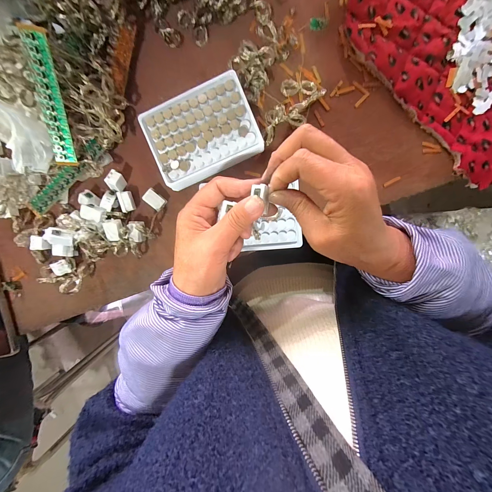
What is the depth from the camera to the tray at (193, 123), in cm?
28.5
